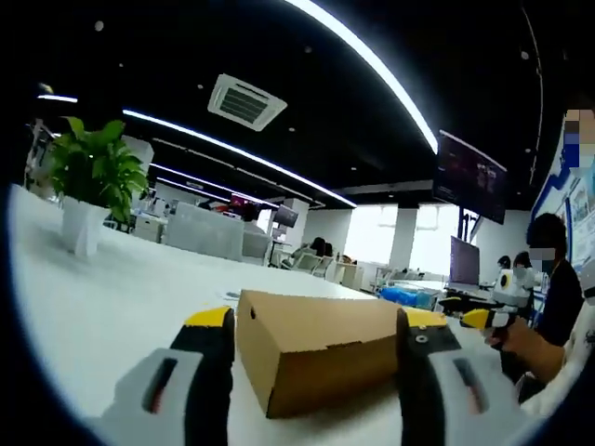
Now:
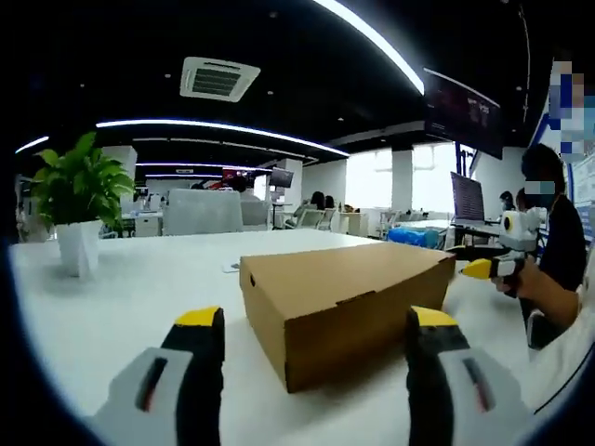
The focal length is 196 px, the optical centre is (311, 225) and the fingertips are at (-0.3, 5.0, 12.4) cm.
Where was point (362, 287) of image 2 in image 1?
[352, 336]
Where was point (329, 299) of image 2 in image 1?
[321, 342]
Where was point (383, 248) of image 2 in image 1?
[374, 304]
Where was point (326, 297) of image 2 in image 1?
[319, 340]
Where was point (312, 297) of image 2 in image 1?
[307, 338]
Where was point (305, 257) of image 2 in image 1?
[300, 302]
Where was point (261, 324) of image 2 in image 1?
[252, 354]
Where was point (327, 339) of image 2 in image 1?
[313, 376]
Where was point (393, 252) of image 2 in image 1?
[384, 308]
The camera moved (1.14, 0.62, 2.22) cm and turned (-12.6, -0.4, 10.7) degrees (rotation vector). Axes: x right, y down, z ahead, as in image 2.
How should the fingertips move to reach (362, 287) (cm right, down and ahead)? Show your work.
Match in image 1: (352, 336)
Lens distortion: too large to triangulate
Depth ≈ 15.9 cm
Right of the camera ≈ 4.4 cm
Down from the camera ≈ 5.3 cm
From the fingertips = (right, down, depth) - fingertips = (4.4, 5.3, 15.9) - (-0.3, 5.0, 12.4) = (4.7, 0.3, 3.5) cm
Would the fingertips close on that exact spot? no
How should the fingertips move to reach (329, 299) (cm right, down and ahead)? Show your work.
Match in image 1: (321, 342)
Lens distortion: too large to triangulate
Depth ≈ 13.7 cm
Right of the camera ≈ 1.3 cm
Down from the camera ≈ 5.5 cm
From the fingertips = (right, down, depth) - fingertips = (1.3, 5.5, 13.7) - (-0.3, 5.0, 12.4) = (1.6, 0.5, 1.3) cm
Would the fingertips close on that exact spot? maybe
